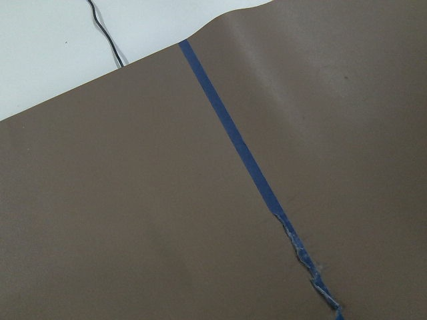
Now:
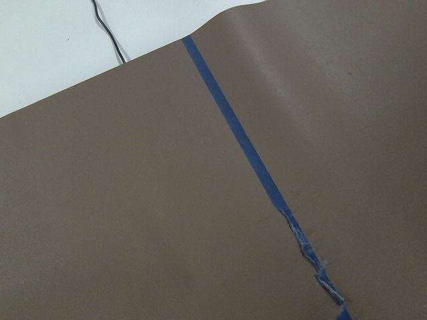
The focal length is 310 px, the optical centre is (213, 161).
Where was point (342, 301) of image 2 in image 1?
[337, 306]
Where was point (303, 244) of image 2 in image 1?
[298, 249]
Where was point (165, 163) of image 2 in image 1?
[161, 168]
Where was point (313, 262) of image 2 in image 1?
[308, 267]
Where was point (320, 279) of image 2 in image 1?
[315, 284]
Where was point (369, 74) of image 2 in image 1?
[366, 78]
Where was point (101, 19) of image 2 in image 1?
[99, 21]
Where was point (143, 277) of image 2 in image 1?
[139, 282]
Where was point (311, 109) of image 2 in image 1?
[307, 114]
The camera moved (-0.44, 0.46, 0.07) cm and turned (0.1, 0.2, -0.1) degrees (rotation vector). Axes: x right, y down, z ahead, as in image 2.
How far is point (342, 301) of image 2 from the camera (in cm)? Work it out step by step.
Match in image 1: (337, 306)
Lens distortion: small
With the camera's turn undone = (337, 306) rotated by (-0.1, -0.2, 0.1) degrees = (336, 307)
Disparity in x = 336 - 342 = -6 px, too small to triangulate
Estimated depth: about 23.6 cm
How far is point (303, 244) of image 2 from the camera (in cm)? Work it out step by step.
Match in image 1: (298, 249)
Lens distortion: small
With the camera's turn undone = (298, 249) rotated by (-0.1, -0.2, 0.1) degrees = (297, 250)
Disparity in x = 297 - 303 = -6 px, too small to triangulate
Estimated depth: about 25.3 cm
